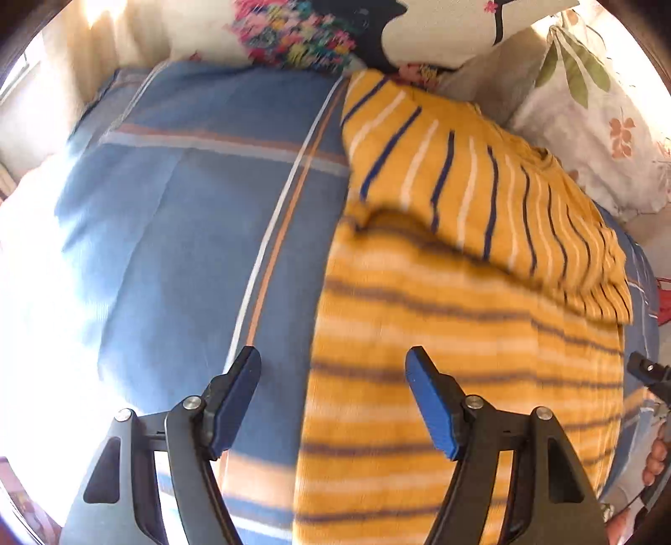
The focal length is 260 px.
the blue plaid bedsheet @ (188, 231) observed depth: 13.2 cm.
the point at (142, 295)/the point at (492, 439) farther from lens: The point at (142, 295).
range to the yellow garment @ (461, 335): 13.4 cm.
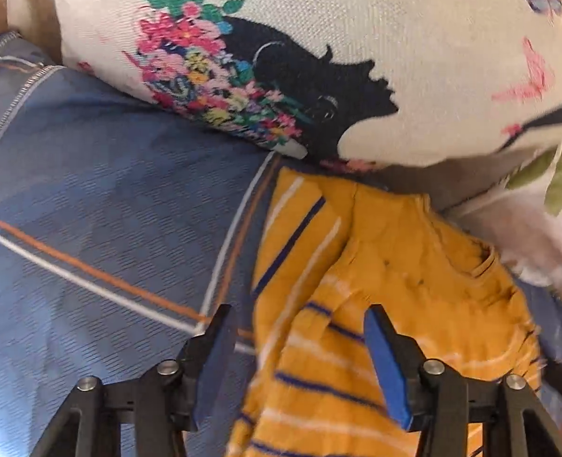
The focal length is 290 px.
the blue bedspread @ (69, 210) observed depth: 15.2 cm.
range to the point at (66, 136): 16.1 cm.
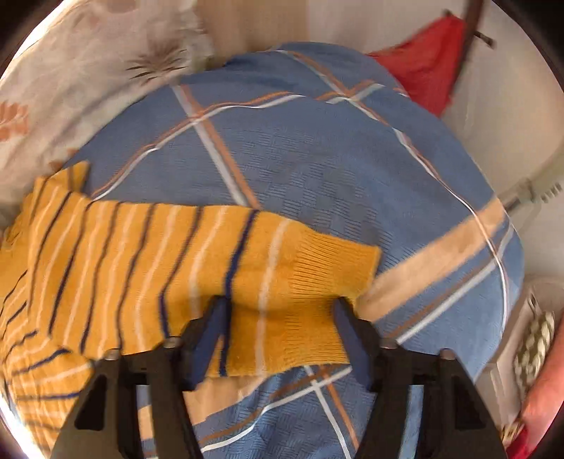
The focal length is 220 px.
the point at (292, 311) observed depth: 11.6 cm.
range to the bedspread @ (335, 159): 15.5 cm.
